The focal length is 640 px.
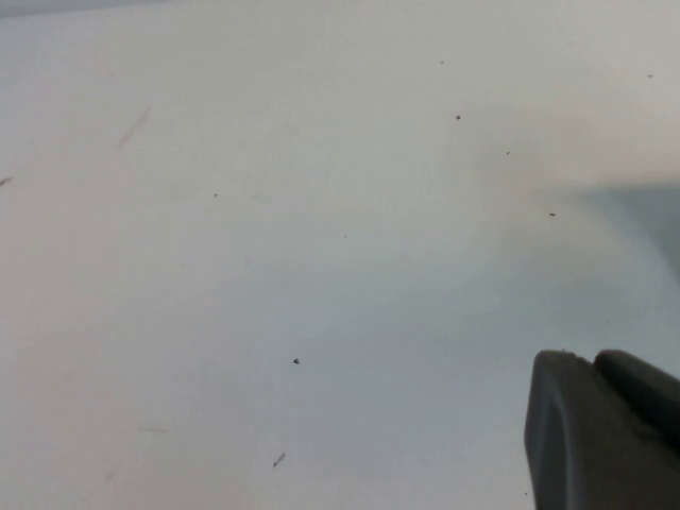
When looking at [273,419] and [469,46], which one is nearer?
[273,419]

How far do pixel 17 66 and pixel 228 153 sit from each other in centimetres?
24.0

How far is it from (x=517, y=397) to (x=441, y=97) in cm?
23.8

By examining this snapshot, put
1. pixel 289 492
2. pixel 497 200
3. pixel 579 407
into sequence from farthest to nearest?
pixel 497 200 > pixel 289 492 > pixel 579 407

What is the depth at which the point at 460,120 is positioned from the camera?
1.369ft

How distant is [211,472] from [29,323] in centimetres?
14.5

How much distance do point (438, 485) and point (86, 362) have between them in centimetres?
18.2

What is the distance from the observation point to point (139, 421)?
0.963 feet

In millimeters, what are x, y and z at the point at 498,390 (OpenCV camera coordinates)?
(70, 54, 276)

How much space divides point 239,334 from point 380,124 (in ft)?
0.60

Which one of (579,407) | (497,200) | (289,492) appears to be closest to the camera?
(579,407)

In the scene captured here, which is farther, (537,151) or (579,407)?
(537,151)

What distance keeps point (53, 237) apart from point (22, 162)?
91 millimetres

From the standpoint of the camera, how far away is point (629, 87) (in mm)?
418

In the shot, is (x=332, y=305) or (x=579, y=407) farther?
(x=332, y=305)

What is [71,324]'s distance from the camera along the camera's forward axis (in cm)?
34.1

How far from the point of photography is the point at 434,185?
377 mm

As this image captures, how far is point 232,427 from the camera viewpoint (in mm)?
285

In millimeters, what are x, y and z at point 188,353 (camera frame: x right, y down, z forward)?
(-73, 44, 317)

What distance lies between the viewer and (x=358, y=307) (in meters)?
0.32

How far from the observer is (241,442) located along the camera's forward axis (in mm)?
279

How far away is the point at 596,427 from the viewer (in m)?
0.09

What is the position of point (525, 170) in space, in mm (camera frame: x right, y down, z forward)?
(110, -54, 375)
